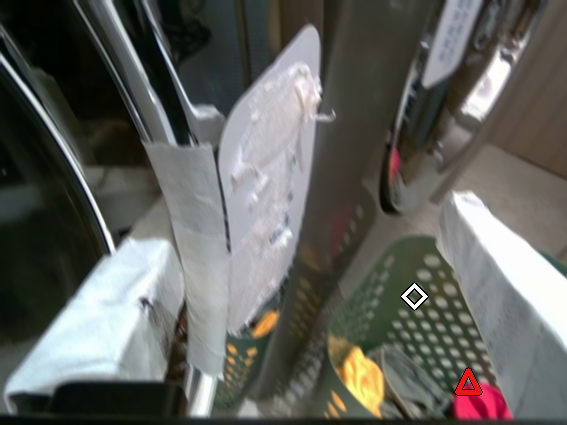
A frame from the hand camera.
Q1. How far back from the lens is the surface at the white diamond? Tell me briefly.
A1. Looks like 52.2cm.

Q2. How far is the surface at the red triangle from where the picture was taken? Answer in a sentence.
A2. It's 53.8cm away.

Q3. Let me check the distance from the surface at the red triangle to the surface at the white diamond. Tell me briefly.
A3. approx 15.4cm

